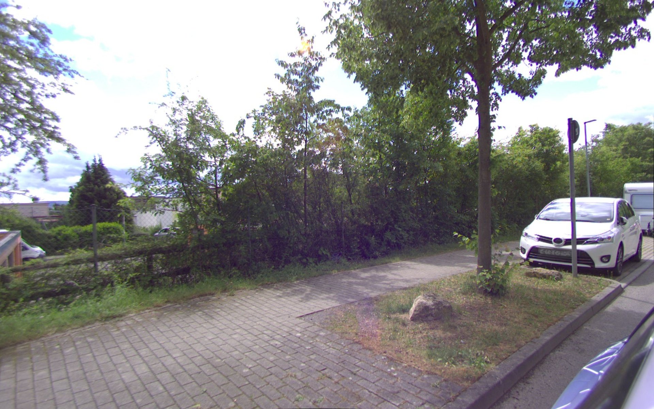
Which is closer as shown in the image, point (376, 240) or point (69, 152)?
point (69, 152)

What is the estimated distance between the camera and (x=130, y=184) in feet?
21.3

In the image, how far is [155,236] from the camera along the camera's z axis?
6.02m

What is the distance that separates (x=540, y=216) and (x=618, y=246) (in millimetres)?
1768

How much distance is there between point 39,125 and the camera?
4502 millimetres

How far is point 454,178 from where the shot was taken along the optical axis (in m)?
12.1

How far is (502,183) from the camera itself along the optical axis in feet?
48.5

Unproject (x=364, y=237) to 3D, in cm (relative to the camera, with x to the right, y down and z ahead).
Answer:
(120, 99, 958)

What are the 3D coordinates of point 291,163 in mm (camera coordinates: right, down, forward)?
(-645, -749, 7024)

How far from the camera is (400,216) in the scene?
34.0 ft

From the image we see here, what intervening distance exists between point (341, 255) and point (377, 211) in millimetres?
1881

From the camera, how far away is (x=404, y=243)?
407 inches

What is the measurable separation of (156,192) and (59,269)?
1.98 m

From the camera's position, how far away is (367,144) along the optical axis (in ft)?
34.1

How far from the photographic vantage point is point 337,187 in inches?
382

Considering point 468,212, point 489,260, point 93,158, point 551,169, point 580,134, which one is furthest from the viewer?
point 93,158

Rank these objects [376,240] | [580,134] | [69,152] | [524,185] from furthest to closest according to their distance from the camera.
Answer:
[524,185]
[376,240]
[580,134]
[69,152]

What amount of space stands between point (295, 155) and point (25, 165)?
14.6 feet

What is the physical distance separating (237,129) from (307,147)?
66.2 inches

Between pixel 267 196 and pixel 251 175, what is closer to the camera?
pixel 251 175

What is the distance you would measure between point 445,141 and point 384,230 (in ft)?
11.5

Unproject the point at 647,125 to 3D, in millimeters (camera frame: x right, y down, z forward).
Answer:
(28083, -6198, 29241)

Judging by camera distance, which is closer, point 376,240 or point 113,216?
point 376,240
